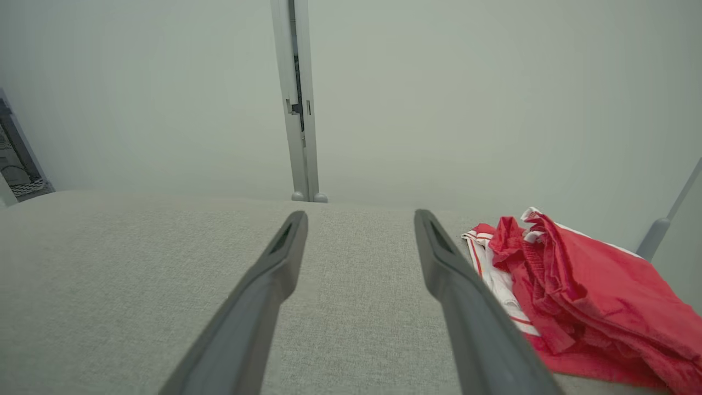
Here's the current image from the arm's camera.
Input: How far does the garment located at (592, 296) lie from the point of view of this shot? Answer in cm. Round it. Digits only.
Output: 20
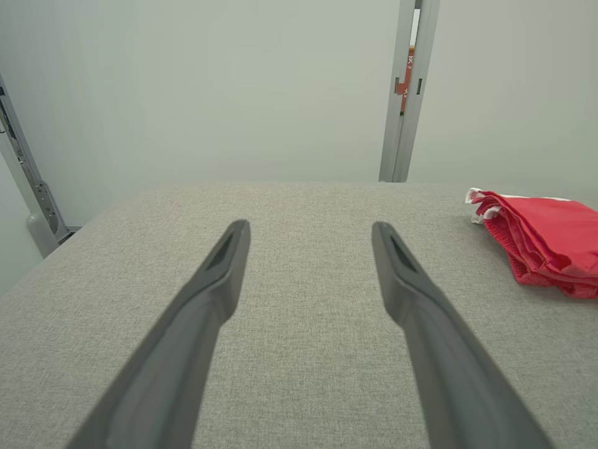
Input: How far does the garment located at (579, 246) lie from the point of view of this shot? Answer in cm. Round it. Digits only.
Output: 26
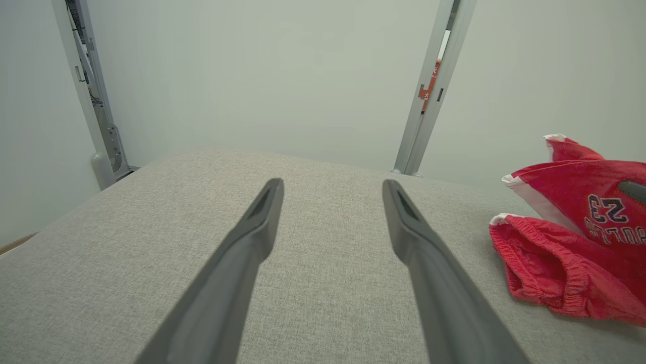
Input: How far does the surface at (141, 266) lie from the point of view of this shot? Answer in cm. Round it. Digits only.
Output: 23
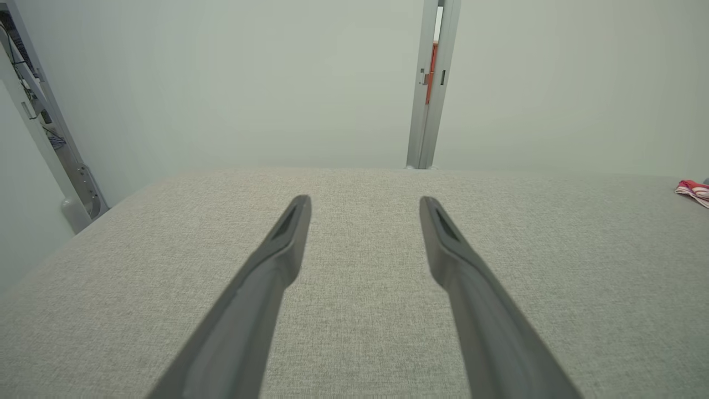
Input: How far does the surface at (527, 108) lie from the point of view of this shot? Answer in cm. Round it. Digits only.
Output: 70
